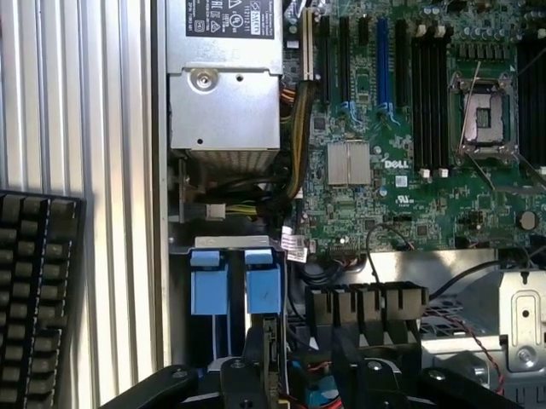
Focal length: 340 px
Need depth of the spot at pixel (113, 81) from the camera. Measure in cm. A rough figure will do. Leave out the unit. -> 34
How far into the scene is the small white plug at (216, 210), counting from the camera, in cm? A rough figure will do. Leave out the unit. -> 25
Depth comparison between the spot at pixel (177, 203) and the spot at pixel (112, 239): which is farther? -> spot at pixel (112, 239)
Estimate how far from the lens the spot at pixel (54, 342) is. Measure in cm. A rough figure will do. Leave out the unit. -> 31
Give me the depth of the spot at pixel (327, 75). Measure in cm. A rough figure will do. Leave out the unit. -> 33
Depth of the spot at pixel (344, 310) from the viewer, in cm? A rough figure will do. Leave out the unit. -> 27
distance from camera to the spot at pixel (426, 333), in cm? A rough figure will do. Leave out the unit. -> 29
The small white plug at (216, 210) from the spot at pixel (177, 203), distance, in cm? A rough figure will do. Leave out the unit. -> 5
